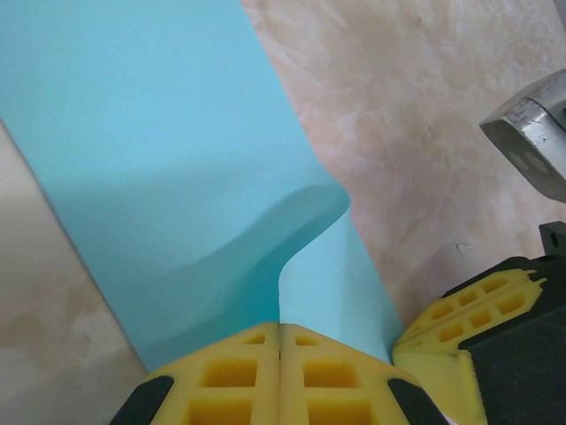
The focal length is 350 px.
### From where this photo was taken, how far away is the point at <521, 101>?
The point at <521, 101> sits about 0.113 meters away.

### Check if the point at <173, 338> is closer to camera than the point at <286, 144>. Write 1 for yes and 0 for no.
1

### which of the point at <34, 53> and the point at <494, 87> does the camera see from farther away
The point at <494, 87> lies farther out.

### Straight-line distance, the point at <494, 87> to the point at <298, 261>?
I get 0.260 meters.

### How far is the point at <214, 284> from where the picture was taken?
Estimated at 0.114 meters.

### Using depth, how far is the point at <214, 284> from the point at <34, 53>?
About 0.087 meters, straight-line.

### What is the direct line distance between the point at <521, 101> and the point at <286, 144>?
Close to 0.083 meters.

